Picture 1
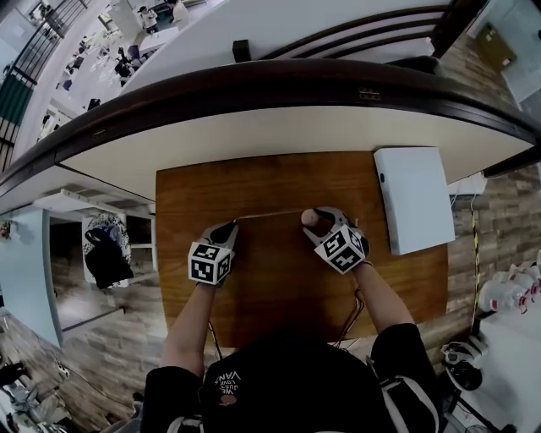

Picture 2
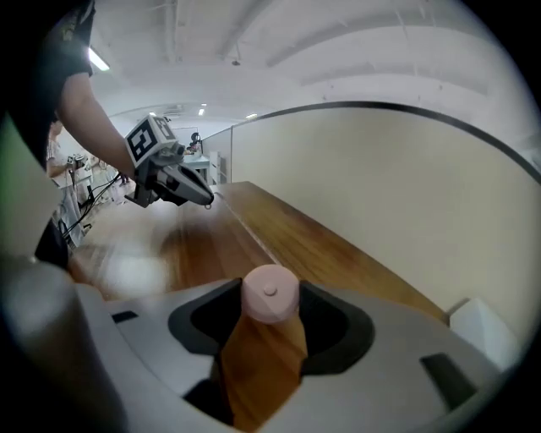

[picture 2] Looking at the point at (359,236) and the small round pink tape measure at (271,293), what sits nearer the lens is the small round pink tape measure at (271,293).
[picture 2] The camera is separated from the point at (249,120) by 46 cm.
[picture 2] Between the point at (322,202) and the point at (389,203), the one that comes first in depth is the point at (389,203).
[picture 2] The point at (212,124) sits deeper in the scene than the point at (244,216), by 341 cm.
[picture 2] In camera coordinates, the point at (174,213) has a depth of 28 cm.
